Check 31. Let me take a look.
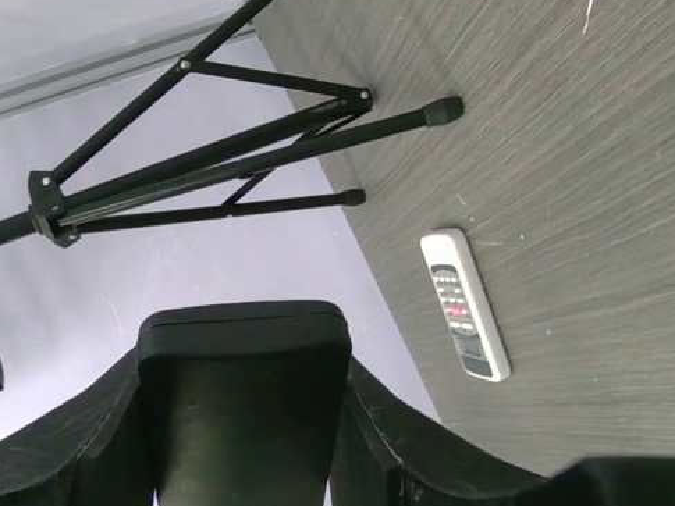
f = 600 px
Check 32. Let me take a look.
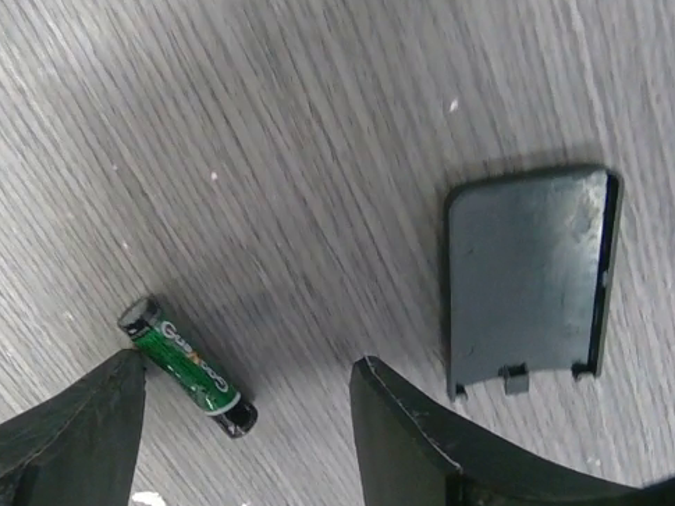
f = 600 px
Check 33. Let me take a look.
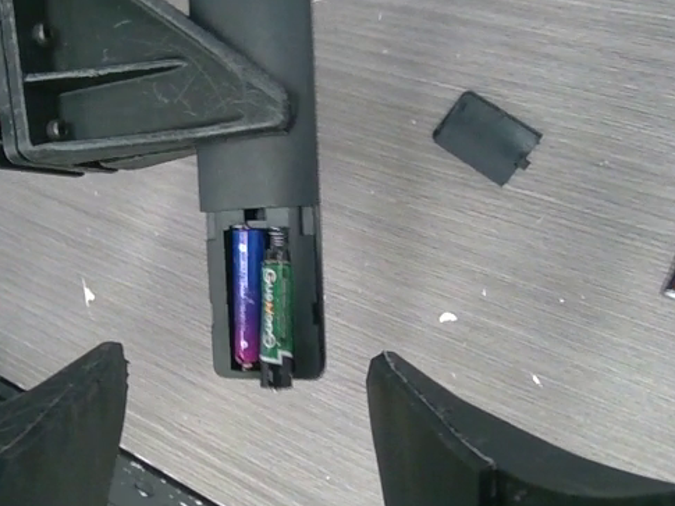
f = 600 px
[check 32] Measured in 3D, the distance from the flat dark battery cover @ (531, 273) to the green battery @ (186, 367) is 86 millimetres.
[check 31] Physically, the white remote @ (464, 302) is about 136 millimetres in length.
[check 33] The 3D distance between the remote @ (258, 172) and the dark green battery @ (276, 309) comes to 42 millimetres.
